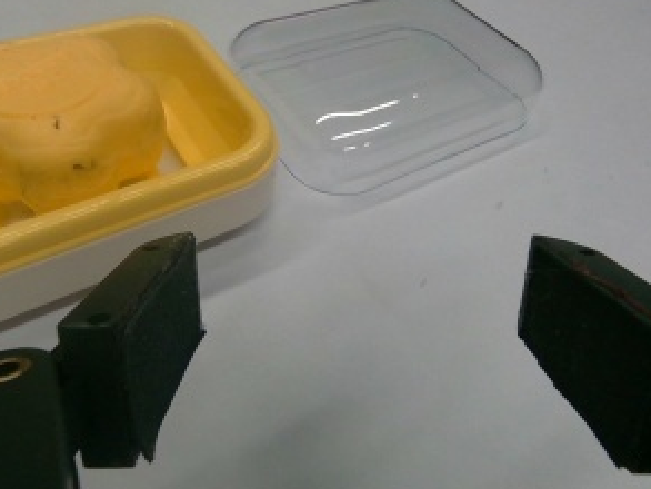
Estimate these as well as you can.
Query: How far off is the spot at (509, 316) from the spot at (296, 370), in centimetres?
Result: Roughly 7.5 centimetres.
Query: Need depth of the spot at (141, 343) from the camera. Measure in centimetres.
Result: Roughly 6.9 centimetres.
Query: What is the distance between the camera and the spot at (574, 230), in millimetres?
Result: Roughly 192 millimetres.
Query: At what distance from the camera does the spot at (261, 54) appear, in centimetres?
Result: Roughly 23.7 centimetres.
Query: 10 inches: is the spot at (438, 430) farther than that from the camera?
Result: No.
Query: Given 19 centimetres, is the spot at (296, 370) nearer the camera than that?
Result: Yes.
